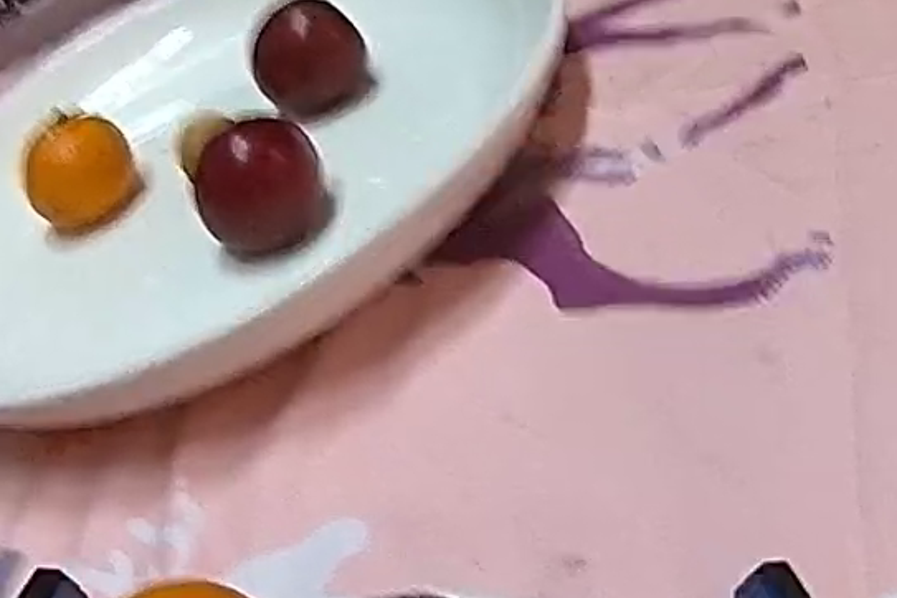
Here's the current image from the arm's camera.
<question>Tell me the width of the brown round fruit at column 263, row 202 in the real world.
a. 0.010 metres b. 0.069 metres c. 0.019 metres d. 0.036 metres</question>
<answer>d</answer>
